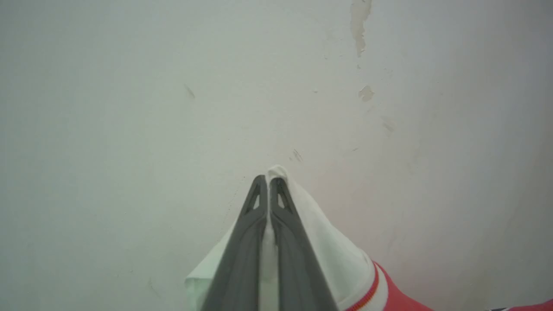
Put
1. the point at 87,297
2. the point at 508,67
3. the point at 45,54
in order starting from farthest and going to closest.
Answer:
the point at 508,67
the point at 87,297
the point at 45,54

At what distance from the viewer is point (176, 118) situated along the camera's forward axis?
0.21 m

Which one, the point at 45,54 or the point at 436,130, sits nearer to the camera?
the point at 45,54

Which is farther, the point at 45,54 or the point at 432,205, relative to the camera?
the point at 432,205

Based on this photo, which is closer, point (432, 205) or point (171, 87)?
point (171, 87)

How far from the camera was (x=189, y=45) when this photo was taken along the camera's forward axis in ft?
0.67

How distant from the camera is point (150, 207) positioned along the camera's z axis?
223 millimetres

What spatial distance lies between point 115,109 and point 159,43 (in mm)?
76

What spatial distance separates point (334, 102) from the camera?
23.1 cm

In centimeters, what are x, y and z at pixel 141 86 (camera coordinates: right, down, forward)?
(-12.7, -6.1, 20.1)

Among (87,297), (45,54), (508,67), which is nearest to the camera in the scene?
(45,54)

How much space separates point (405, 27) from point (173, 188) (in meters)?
0.31

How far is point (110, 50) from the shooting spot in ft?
0.63

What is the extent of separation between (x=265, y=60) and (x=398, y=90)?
16.0 centimetres

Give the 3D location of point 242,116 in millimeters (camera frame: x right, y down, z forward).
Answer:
(-34, -34, 222)

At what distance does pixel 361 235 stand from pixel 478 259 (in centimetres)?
19.8

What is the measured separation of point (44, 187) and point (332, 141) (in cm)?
30.2

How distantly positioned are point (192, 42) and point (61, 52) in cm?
11.8

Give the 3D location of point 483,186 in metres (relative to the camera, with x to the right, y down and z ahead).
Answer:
(0.286, 0.050, 0.284)

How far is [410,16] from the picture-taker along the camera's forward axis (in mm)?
237

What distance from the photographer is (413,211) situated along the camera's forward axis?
0.876 feet

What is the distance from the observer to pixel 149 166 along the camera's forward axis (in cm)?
21.6

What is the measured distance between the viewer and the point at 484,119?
28.8 centimetres
